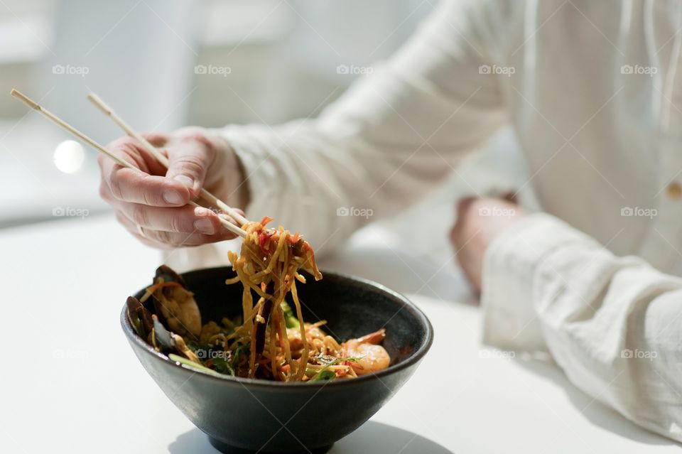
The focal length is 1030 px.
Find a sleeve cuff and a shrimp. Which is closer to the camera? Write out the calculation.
Sleeve cuff: at (519, 280), depth ≈ 72.9 cm
Shrimp: at (367, 353), depth ≈ 61.0 cm
Comparison: 61.0 < 72.9
Answer: shrimp
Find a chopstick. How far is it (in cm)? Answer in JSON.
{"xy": [102, 150], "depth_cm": 59.5}
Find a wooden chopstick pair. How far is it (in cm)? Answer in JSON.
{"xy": [128, 165], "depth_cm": 60.8}
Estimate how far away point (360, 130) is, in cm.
90.5
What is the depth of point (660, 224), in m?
0.81
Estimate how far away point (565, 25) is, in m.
0.87
